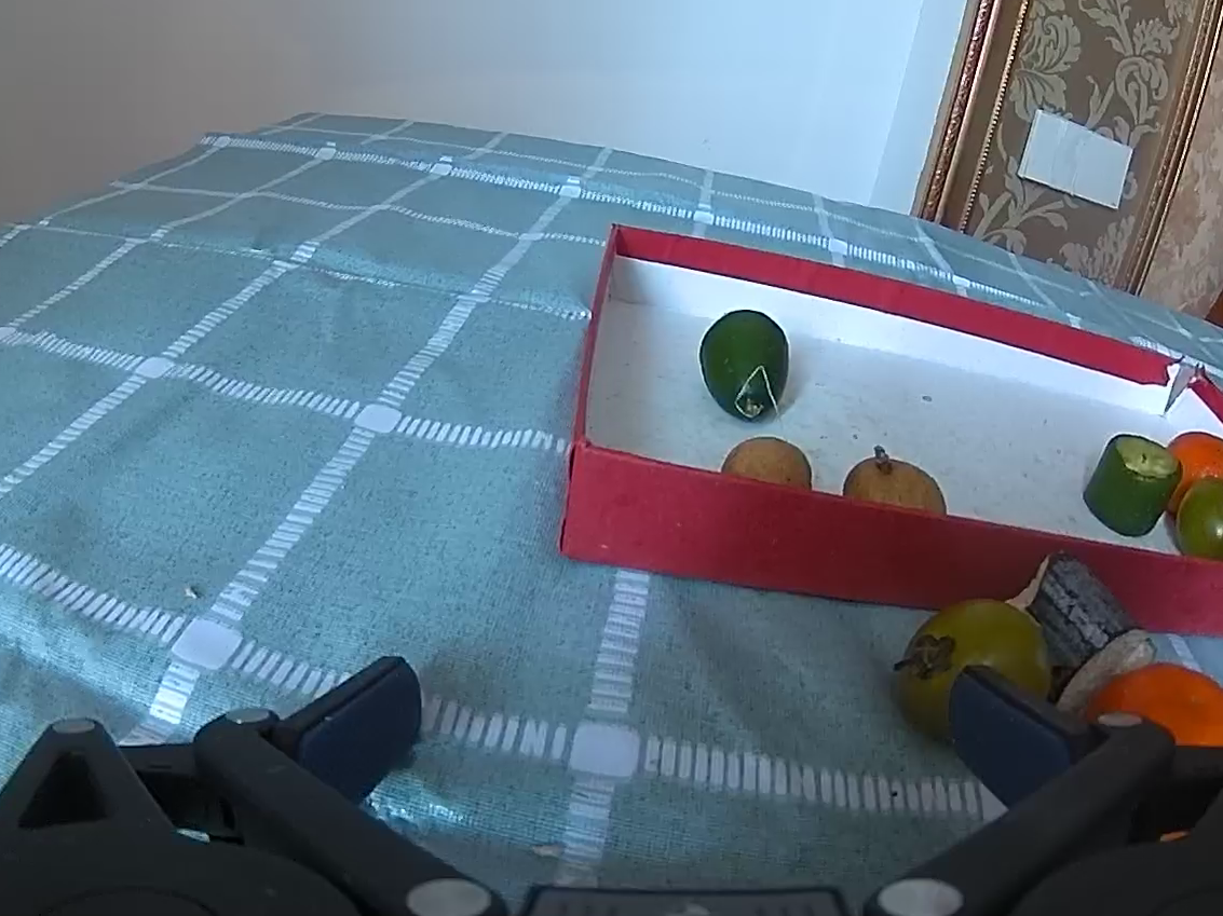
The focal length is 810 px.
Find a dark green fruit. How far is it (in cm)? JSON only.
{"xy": [745, 357], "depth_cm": 26.2}
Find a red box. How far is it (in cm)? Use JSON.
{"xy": [816, 538], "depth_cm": 19.1}
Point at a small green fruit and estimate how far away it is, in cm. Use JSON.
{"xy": [1217, 517], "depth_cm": 25.0}
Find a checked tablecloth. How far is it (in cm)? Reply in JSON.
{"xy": [273, 439], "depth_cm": 21.4}
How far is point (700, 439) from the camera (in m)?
0.258
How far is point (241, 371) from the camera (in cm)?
23.9
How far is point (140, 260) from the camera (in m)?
0.295
